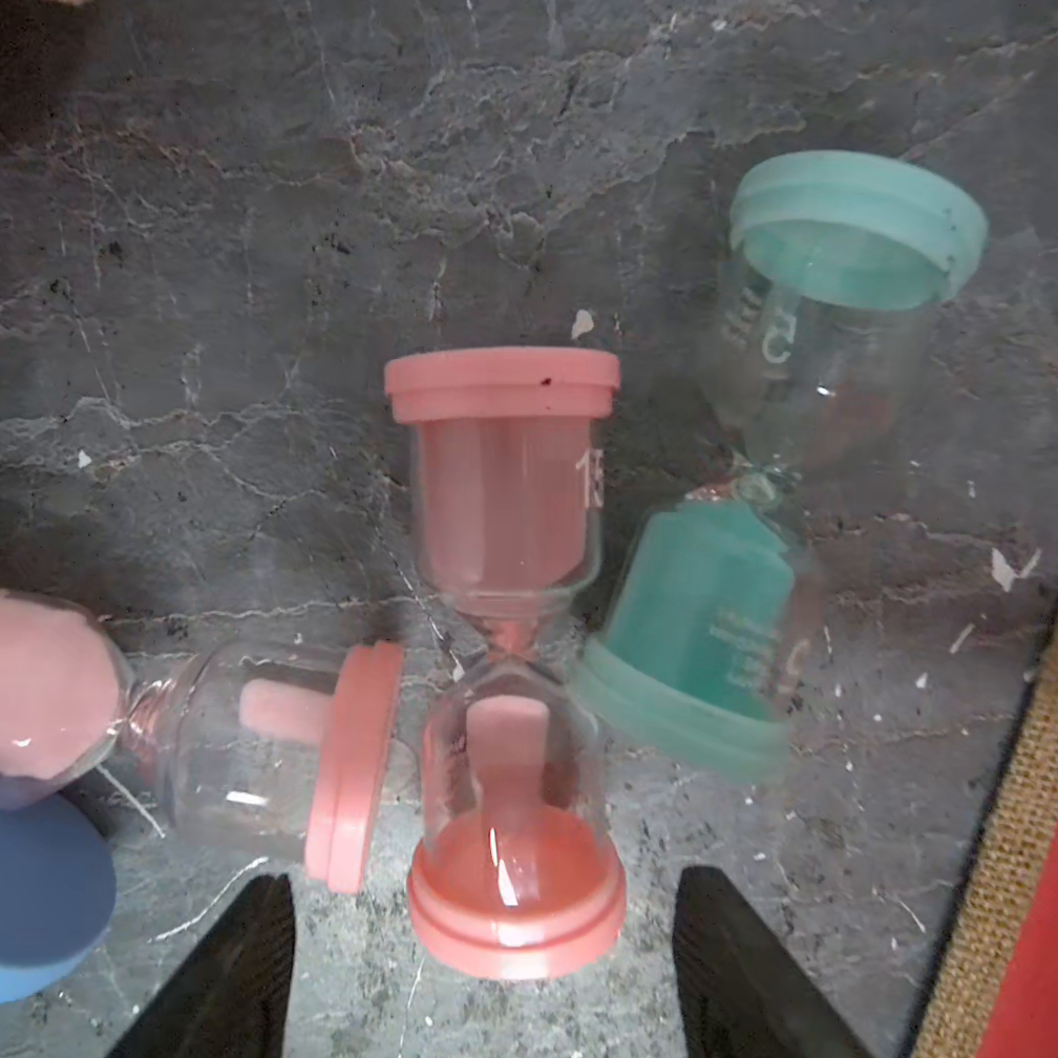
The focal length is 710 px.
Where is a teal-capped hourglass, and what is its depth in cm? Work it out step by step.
Location: (854, 230)
Edges: (657, 747), (883, 158)
Size in the image = √((883 − 657)² + (747 − 158)²) = 631 px
Actual size ≈ 10.2 cm
Distance = focal length × actual size / size in the image = 710 × 10.2 / 631 = 11.5 cm
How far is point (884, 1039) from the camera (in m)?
0.170
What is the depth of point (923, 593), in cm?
16.0
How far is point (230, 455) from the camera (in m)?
0.152
